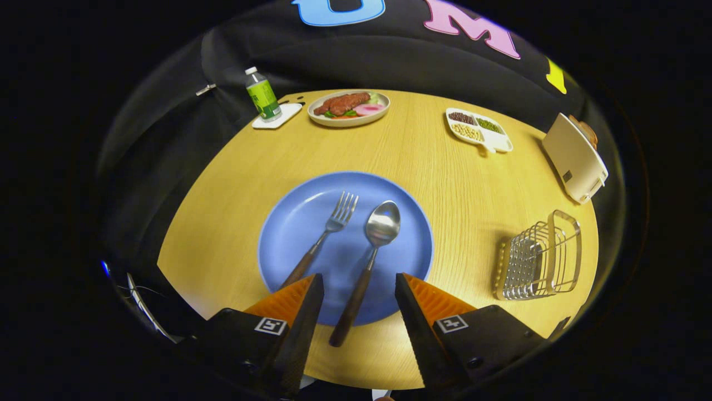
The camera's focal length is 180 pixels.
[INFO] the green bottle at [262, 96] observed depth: 328 millimeters.
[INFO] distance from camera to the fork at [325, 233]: 209 millimeters.
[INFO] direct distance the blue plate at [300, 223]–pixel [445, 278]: 190 millimeters.
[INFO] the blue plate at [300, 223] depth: 222 millimeters.
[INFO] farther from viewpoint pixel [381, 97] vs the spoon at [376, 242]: Pixel [381, 97].
